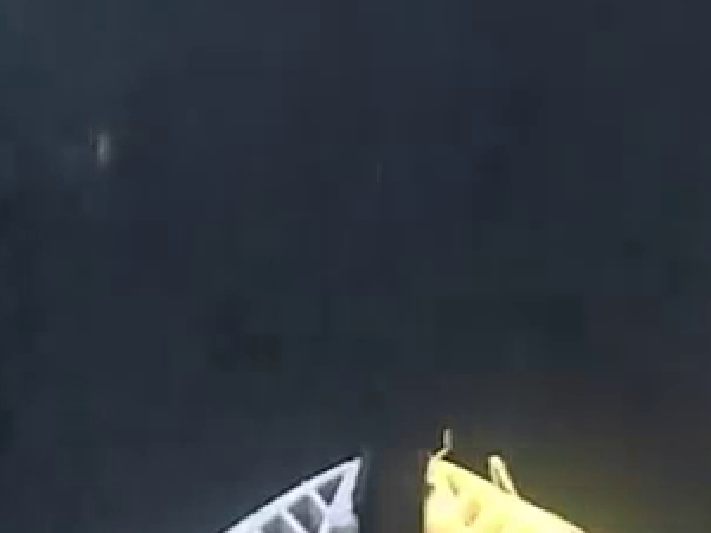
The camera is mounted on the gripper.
How far is the surface at (74, 356) from where the picture was taken?
10.4 inches
Depth check: which is nearer the camera, the surface at (48, 76) or the surface at (686, 519)?
The surface at (686, 519)
What's the distance from my viewpoint to the surface at (335, 10)?
13.4 inches
The surface at (517, 456) — depth?
9.9 inches
